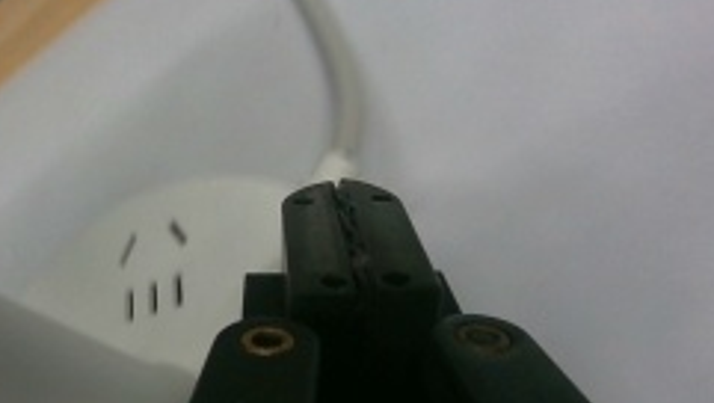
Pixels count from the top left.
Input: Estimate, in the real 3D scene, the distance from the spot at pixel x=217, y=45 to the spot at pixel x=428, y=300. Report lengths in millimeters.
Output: The straight-line distance between the spot at pixel x=217, y=45 and the spot at pixel x=428, y=300 is 158 mm.
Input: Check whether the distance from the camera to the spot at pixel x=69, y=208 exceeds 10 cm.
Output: yes
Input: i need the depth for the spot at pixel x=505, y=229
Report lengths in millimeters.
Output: The camera is separated from the spot at pixel x=505, y=229 by 155 mm.
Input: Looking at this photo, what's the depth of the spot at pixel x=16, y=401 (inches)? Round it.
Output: Relative to the camera, the spot at pixel x=16, y=401 sits at a depth of 3 in.
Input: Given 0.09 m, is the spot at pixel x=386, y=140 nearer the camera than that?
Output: no
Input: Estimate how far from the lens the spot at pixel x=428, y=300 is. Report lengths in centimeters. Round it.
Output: Looking through the camera, the spot at pixel x=428, y=300 is about 8 cm away.
